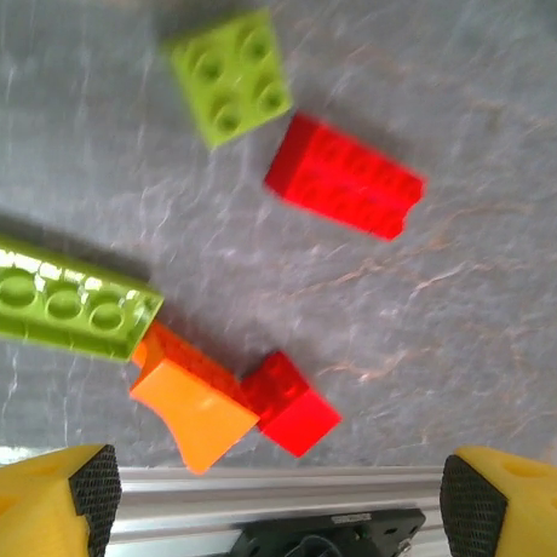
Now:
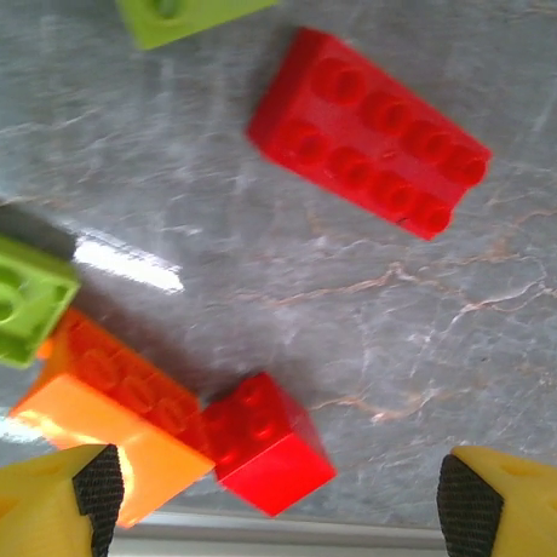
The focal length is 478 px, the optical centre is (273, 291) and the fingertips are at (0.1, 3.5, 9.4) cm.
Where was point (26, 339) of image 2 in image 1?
[126, 342]
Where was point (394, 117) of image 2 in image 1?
[363, 164]
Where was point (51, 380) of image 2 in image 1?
[156, 366]
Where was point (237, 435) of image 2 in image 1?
[270, 396]
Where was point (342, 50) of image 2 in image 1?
[327, 126]
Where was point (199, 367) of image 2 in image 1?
[234, 351]
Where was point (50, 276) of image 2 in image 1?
[145, 296]
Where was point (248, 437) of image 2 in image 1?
[279, 396]
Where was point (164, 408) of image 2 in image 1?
[217, 383]
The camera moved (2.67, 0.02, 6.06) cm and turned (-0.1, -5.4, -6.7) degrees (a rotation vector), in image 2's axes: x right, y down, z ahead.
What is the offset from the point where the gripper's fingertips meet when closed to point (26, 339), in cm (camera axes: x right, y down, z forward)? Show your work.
In image 1: (126, 342)
Lens distortion: small
With the camera's turn undone = (126, 342) rotated by (0.1, 5.4, 6.7) degrees = (169, 325)
Parallax in x = 169 - 26 = 143 px
Pixels from centre = 169 - 273 = -104 px
Depth = (focal length * move right - pixels from centre * move ahead) / parallax = (478 * 2.67 - (-104) * 6.06) / 143 = (1276.26 - (-630.24)) / 143 = 1906.5 / 143 = 13.3 cm
Right of the camera = (x - centre x) * depth / focal length = (26 - 273) * 13.3 / 478 = -6.9 cm
Down from the camera = (y - centre y) * depth / focal length = (339 - 291) * 13.3 / 478 = 1.3 cm
Offset = (right, down, depth) - fingertips = (-6.9, 1.3, 13.3) - (0.1, 3.5, 9.4) = (-7.0, -2.2, 3.9) cm
Between the fingers? no
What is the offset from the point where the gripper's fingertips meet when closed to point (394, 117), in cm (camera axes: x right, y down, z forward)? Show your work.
In image 1: (363, 164)
Lens distortion: small
With the camera's turn undone = (363, 164) rotated by (0.1, 5.4, 6.7) degrees = (425, 174)
Parallax in y = 174 - 117 = 57 px
Pixels from centre = 174 - 291 = -117 px
Depth = (focal length * move down - pixels from centre * move ahead) / parallax = (478 * 0.02 - (-117) * 6.06) / 57 = (9.56 - (-709.02)) / 57 = 718.58 / 57 = 12.6 cm
Right of the camera = (x - centre x) * depth / focal length = (394 - 273) * 12.6 / 478 = 3.2 cm
Down from the camera = (y - centre y) * depth / focal length = (117 - 291) * 12.6 / 478 = -4.6 cm
Offset = (right, down, depth) - fingertips = (3.2, -4.6, 12.6) - (0.1, 3.5, 9.4) = (3.1, -8.1, 3.2) cm
Between the fingers? no
